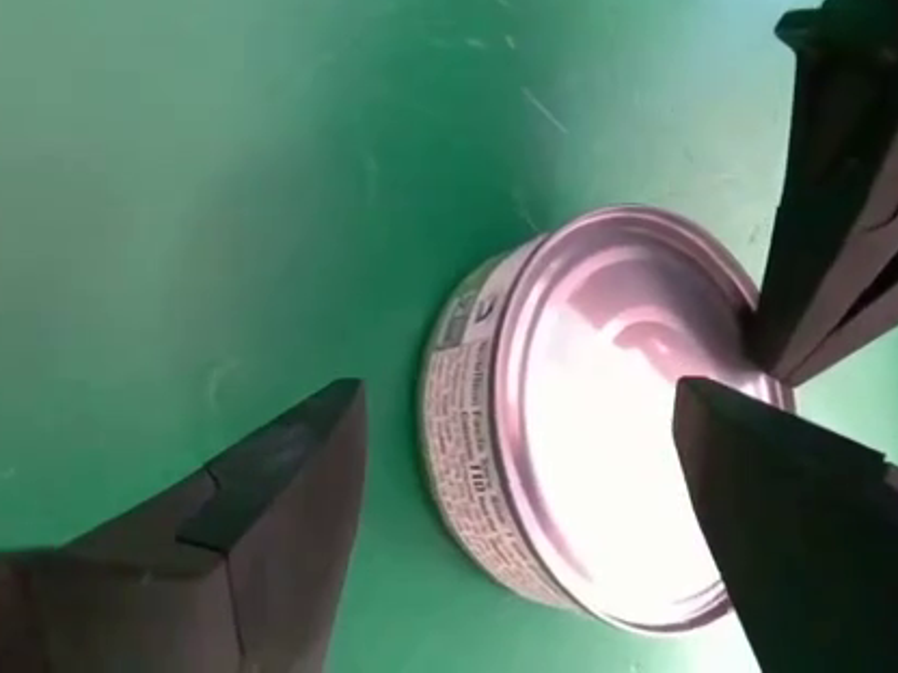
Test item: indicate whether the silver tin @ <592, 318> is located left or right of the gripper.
That's right.
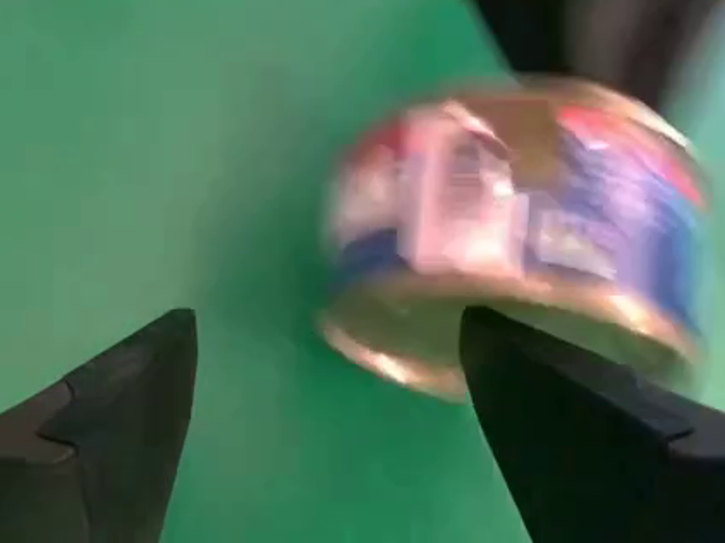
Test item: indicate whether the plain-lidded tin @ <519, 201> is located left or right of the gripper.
That's right.
